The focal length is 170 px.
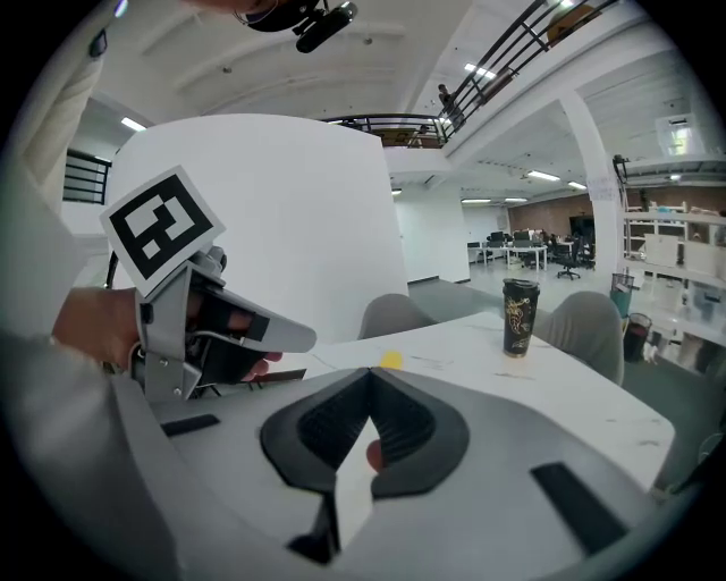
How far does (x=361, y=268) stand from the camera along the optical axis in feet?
4.563

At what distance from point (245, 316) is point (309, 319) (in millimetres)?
1377

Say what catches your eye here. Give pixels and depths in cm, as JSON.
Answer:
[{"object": "corn cob", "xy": [390, 359], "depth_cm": 40.0}]

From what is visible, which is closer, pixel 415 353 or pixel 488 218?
pixel 415 353

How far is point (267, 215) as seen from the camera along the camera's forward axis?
118.1 centimetres

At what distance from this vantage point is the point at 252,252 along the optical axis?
1209 mm

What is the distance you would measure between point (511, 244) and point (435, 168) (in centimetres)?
339.9

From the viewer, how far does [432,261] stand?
14.347 ft

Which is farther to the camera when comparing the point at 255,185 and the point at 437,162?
the point at 437,162

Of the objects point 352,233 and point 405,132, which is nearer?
point 352,233

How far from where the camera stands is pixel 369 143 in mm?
1226

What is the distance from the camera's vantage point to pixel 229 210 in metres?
1.103

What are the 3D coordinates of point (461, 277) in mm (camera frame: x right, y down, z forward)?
(2676, -242, 4489)

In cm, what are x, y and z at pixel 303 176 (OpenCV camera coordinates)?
(-49.9, -86.8, 117.7)

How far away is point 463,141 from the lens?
2118 mm

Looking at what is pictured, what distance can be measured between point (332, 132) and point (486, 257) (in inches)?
207.31

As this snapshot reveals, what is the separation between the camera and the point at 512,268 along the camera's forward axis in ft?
13.574

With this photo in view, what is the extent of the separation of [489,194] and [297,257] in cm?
587.7
